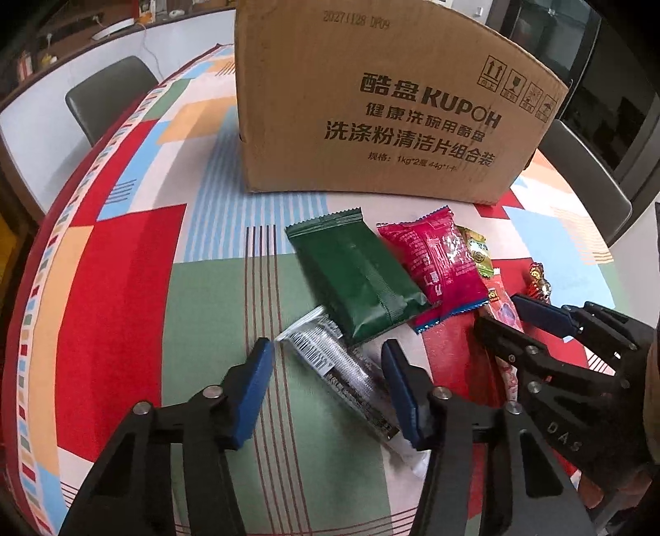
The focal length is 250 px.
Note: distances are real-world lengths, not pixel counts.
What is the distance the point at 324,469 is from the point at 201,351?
87 mm

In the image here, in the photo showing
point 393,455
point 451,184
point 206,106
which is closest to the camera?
point 393,455

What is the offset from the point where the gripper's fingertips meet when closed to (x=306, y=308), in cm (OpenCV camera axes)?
(-1.1, -1.9, 0.9)

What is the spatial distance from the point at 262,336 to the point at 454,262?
4.54 inches

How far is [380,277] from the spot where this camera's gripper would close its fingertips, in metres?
0.046

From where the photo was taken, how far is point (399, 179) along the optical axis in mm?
174

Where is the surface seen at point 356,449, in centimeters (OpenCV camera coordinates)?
(1.4, 8.3, 10.5)

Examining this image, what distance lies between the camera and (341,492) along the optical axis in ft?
0.304

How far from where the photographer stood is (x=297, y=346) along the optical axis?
118 millimetres

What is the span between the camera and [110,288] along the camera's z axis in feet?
0.415

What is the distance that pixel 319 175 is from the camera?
0.540 ft

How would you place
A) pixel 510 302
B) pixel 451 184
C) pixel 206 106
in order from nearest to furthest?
1. pixel 510 302
2. pixel 451 184
3. pixel 206 106

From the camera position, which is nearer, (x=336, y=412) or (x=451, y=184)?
(x=336, y=412)

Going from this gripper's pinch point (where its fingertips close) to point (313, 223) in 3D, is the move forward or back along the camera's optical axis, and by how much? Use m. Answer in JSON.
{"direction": "forward", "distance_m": 0.033}

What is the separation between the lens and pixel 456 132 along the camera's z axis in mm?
135

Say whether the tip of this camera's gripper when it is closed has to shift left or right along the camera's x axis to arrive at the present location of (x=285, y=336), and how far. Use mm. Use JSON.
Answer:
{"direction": "left", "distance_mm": 21}

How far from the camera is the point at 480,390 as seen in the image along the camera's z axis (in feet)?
0.410

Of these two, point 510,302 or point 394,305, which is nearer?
point 394,305

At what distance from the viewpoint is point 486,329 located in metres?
0.132

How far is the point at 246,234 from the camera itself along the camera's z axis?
0.160 metres

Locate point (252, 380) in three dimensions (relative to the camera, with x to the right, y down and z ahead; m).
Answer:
(-0.028, 0.037, 0.087)

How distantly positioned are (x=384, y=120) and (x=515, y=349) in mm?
153

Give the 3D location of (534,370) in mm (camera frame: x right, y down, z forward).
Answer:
(98, 42, 85)

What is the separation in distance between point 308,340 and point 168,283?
9.6 cm

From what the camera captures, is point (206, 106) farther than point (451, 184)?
Yes

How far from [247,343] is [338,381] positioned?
5.1 centimetres

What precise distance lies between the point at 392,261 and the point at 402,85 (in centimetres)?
10.4
